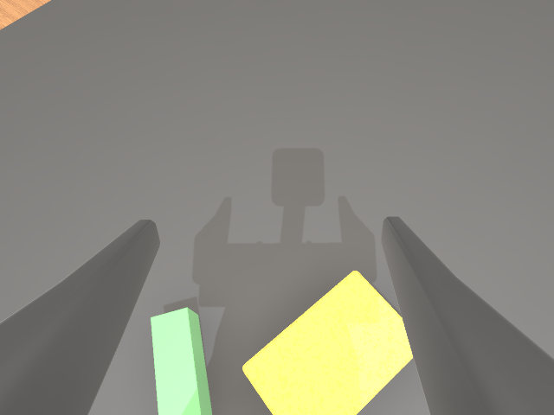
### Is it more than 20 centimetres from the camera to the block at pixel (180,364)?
Yes

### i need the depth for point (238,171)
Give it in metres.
Point (238,171) sits about 0.354 metres away.

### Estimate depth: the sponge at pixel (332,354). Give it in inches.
The camera is 9.2 inches from the sponge at pixel (332,354).

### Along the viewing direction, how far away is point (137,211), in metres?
The camera is 0.343 metres from point (137,211).

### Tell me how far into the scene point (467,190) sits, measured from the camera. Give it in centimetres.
I'd estimate 32.2 centimetres.

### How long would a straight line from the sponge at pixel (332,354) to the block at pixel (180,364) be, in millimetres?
roughly 104 millimetres

